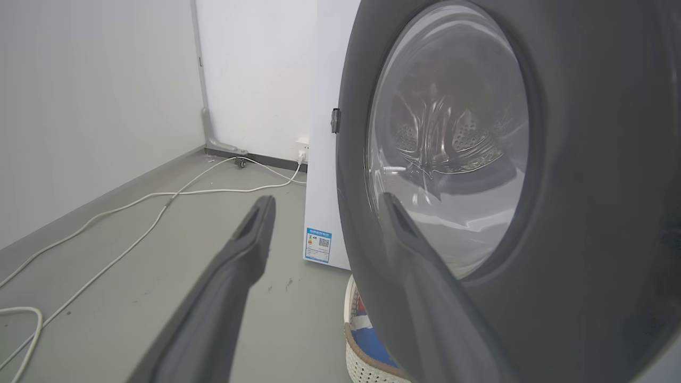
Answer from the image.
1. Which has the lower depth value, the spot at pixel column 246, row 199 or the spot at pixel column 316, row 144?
the spot at pixel column 316, row 144
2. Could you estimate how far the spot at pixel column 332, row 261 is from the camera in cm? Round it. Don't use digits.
seventy-two centimetres
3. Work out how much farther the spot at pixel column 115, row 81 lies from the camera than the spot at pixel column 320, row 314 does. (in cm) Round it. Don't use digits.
fifteen centimetres
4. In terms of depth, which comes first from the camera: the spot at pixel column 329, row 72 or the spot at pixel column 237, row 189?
the spot at pixel column 329, row 72
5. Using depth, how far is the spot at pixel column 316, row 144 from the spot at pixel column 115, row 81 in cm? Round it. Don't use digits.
seventy-one centimetres
